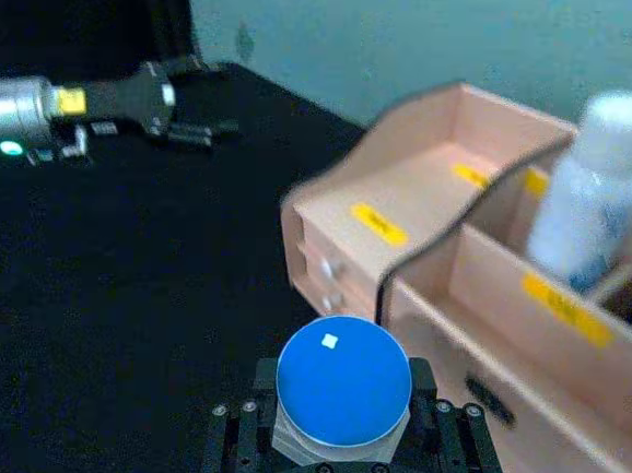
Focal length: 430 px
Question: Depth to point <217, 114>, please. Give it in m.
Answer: 0.665 meters.

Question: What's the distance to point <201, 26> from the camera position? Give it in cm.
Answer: 91.3 centimeters.

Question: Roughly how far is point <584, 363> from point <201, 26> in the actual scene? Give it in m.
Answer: 0.940 meters.

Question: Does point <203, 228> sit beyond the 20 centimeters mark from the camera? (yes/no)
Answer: Yes.

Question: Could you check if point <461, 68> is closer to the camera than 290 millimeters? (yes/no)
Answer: No.

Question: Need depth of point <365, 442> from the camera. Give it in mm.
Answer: 140 millimeters.

